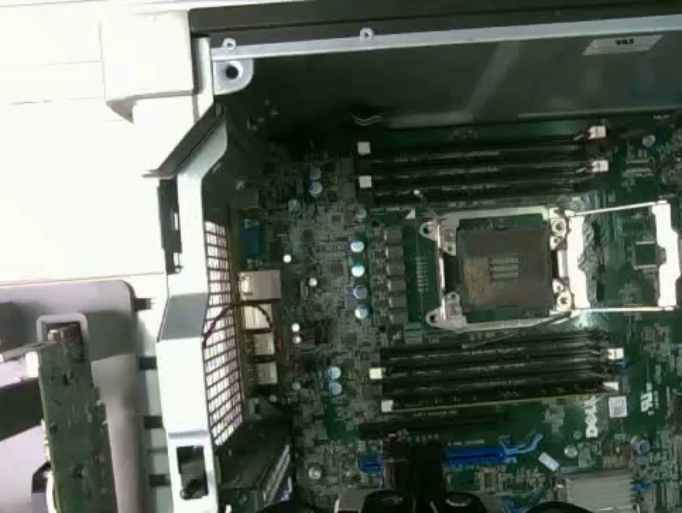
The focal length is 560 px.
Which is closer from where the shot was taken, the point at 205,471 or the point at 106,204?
the point at 205,471

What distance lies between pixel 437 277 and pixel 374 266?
39 millimetres

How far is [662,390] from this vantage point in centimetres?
33.7

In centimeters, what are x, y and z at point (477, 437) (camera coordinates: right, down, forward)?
(8.7, 11.5, 34.1)

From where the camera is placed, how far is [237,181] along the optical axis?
0.28 metres

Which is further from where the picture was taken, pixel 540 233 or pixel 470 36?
pixel 540 233

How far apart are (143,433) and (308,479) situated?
116 millimetres

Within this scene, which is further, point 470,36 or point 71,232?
point 71,232

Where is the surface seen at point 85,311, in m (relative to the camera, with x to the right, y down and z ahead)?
(-0.168, 0.037, 0.376)

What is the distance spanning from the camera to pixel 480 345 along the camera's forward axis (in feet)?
1.12

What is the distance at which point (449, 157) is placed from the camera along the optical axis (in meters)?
0.35

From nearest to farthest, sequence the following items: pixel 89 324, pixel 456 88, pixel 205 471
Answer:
pixel 205 471 < pixel 456 88 < pixel 89 324

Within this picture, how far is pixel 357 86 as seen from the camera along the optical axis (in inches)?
10.27

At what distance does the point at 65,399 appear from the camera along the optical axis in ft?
1.02

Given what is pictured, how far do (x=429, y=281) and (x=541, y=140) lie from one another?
11.3cm

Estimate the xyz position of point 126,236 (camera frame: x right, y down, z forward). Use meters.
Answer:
(-0.142, -0.013, 0.380)

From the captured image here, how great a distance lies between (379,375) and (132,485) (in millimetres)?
185

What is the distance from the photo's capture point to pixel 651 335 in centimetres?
33.8

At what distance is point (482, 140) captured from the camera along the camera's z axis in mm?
348

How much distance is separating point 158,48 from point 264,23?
39mm

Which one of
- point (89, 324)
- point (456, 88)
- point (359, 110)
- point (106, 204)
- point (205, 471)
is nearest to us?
point (205, 471)

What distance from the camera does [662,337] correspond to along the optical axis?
33.8 cm

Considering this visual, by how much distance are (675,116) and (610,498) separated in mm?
241
